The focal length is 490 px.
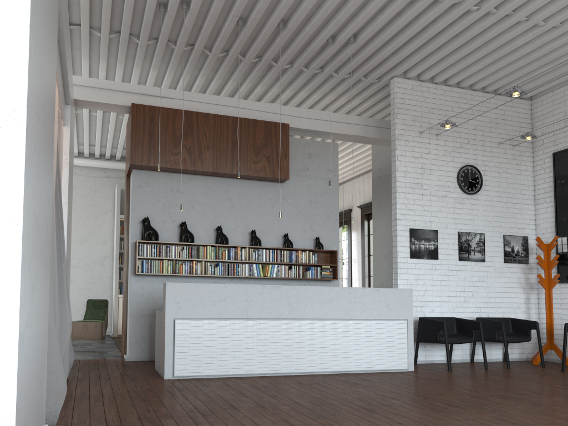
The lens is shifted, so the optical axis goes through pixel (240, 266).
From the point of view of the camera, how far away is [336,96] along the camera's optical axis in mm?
8595

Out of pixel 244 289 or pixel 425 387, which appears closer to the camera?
pixel 425 387

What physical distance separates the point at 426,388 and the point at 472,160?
4.53 m

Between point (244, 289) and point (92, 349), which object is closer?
point (244, 289)

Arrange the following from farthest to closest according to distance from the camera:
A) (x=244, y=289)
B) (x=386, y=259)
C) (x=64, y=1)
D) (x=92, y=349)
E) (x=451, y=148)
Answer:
(x=386, y=259), (x=92, y=349), (x=451, y=148), (x=244, y=289), (x=64, y=1)

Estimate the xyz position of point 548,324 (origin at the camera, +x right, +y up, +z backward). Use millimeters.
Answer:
(4909, -920, -7730)

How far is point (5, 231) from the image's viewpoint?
2.01m

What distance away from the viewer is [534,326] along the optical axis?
7.46 meters

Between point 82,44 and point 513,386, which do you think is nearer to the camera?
point 513,386

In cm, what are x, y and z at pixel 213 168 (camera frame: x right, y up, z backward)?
(-39, 153, -759)

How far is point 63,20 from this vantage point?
4268 millimetres

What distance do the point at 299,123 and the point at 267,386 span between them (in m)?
4.87

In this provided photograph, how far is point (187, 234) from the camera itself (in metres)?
7.53

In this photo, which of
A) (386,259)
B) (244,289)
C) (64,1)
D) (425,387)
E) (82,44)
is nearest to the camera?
(64,1)

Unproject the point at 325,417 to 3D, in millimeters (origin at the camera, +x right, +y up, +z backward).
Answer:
(690, -1232, -3980)

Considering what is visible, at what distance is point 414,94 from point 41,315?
7.07m

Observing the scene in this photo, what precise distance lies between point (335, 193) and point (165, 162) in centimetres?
303

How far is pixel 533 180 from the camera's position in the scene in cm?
849

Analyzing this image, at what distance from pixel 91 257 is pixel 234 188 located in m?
5.92

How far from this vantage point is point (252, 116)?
8049 millimetres

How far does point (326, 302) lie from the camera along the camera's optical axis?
6.40 metres

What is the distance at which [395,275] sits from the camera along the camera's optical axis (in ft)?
25.0

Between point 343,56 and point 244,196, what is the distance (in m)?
2.57
